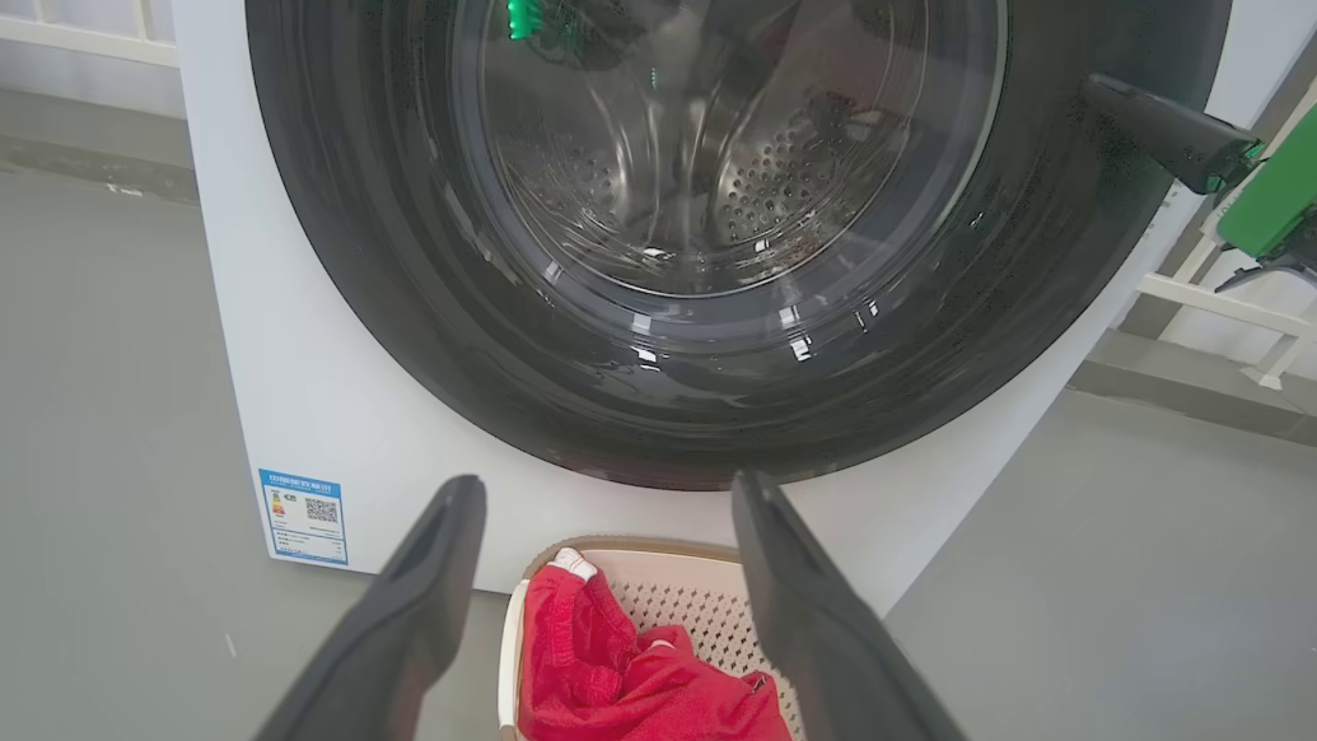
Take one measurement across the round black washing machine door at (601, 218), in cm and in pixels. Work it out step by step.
True size ≈ 48.0 cm
Edges: (299, 218), (1149, 218)
Size in pixels = 1149 - 299 = 850 px
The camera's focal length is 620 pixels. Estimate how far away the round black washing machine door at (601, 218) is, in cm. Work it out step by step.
Distance = focal length × true size / size in pixels = 620 × 48.0 / 850 = 35.0 cm
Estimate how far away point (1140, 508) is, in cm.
104.8
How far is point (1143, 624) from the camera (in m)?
0.817
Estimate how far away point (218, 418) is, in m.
0.755
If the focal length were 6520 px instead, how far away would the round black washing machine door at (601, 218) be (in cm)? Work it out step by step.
Distance = focal length × true size / size in pixels = 6520 × 48.0 / 850 = 368.2 cm
